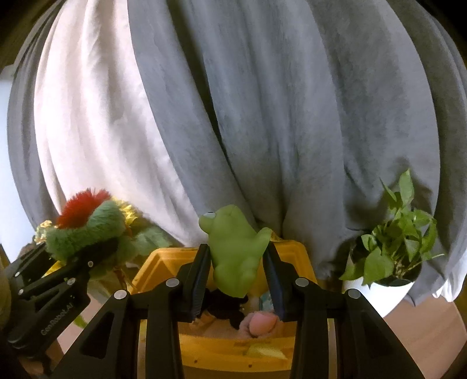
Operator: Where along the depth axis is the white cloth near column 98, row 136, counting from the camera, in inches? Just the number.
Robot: 11.1
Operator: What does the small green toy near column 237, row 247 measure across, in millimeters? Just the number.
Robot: 36
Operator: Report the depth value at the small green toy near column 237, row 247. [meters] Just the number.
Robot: 0.104
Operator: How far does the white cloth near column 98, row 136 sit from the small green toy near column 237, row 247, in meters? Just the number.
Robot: 0.382
